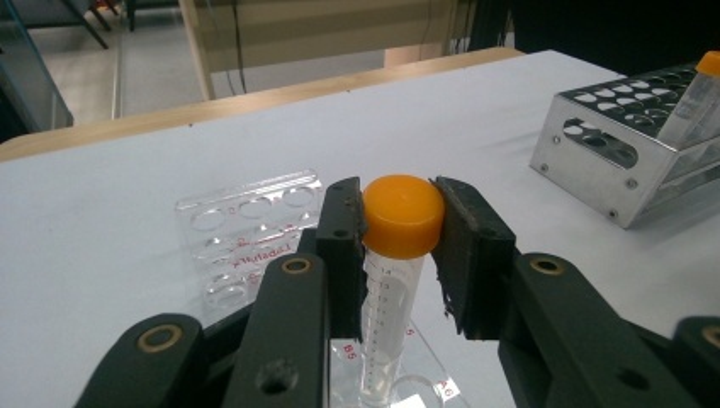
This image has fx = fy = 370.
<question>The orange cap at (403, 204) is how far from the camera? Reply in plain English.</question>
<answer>Measured from the camera, the orange cap at (403, 204) is 9.3 cm away.</answer>
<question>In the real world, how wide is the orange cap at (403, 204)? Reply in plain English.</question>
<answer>To grasp the orange cap at (403, 204), the gripper must open about 1.9 cm.</answer>
